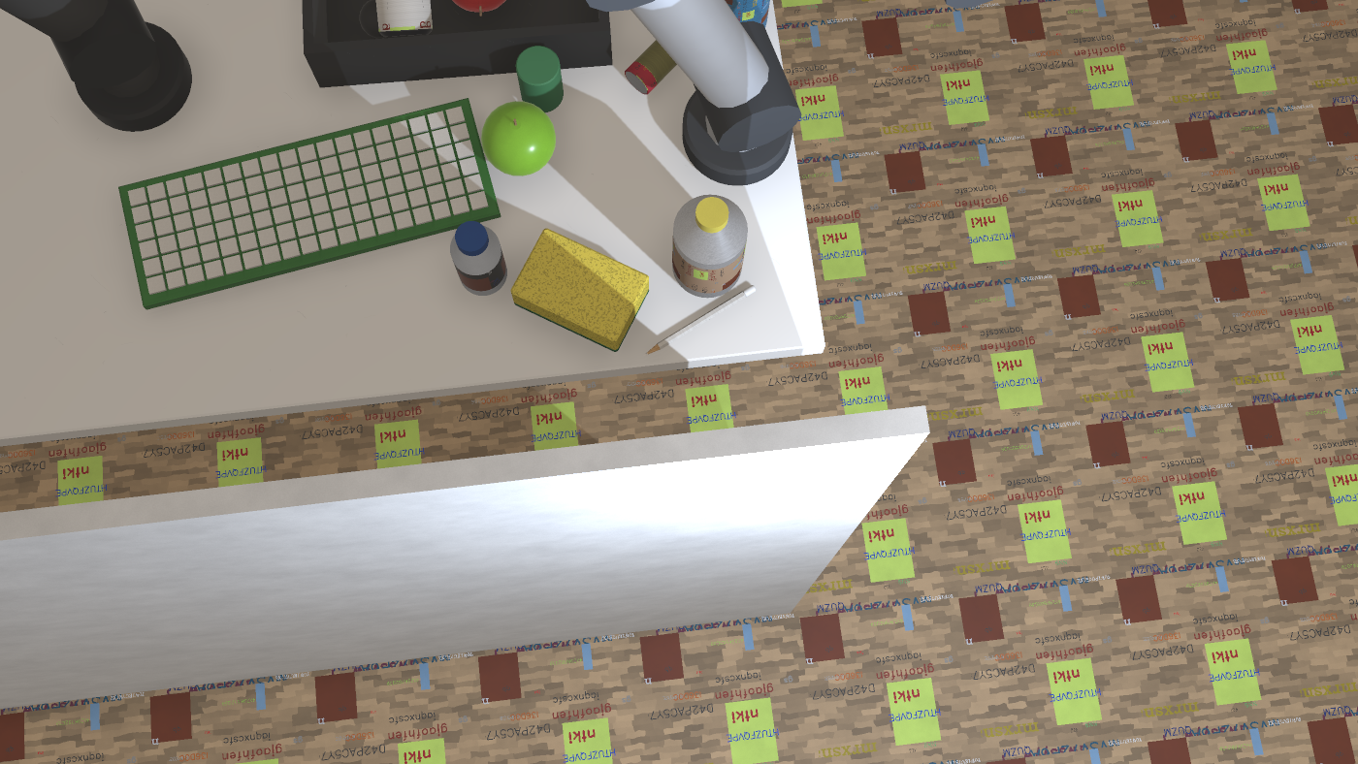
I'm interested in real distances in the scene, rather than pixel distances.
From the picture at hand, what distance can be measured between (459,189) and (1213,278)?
136.4 centimetres

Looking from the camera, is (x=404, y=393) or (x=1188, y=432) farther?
(x=1188, y=432)

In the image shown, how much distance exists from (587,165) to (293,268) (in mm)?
309

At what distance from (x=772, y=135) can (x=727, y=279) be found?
0.473 ft

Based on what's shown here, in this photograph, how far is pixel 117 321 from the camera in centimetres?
149.9

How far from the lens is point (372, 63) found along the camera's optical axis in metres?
1.525

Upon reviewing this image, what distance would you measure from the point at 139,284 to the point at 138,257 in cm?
2.8

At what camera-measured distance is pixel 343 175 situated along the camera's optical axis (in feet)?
5.008

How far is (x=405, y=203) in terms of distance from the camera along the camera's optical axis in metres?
1.517

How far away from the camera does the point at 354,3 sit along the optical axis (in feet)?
5.208

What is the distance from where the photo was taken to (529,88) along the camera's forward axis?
151.1 cm

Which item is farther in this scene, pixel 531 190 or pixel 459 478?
pixel 531 190

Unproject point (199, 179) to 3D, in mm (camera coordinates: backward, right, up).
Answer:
(-1520, -476, 201)

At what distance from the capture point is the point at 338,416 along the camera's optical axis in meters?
2.312

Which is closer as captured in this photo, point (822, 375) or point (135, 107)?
point (135, 107)

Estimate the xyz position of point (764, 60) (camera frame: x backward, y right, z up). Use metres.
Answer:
(-1.415, 0.079, 0.297)

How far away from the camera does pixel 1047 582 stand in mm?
2263
